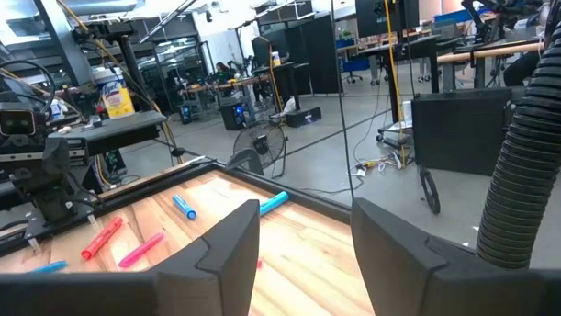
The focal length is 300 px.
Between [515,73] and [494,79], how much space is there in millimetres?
206

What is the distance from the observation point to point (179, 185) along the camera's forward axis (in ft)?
2.49

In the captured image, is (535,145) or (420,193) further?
(420,193)

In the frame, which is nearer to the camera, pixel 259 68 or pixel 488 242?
pixel 488 242

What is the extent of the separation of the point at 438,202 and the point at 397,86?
5.765 feet

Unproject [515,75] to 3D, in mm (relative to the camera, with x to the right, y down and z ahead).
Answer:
(1829, -640, 2305)

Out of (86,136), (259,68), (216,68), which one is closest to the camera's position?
(86,136)

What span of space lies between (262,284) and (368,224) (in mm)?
304

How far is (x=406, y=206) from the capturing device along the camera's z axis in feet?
6.50

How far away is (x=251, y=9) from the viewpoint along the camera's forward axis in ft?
19.00

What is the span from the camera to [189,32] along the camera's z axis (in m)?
5.90

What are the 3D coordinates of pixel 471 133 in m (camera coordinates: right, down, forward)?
(1.301, -0.166, 2.020)

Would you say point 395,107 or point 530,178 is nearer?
point 530,178

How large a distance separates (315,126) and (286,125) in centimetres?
52.1

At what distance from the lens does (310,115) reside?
482.6cm

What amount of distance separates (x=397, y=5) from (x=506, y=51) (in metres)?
0.85

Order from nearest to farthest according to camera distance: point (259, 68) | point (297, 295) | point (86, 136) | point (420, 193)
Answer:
1. point (297, 295)
2. point (86, 136)
3. point (420, 193)
4. point (259, 68)

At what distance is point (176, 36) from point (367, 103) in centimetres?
390.2

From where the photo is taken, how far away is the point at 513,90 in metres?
1.90

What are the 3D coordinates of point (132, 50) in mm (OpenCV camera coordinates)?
(-659, -477, 1320)

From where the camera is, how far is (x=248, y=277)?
0.08 metres

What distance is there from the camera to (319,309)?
306 mm

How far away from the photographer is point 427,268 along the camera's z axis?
0.06m
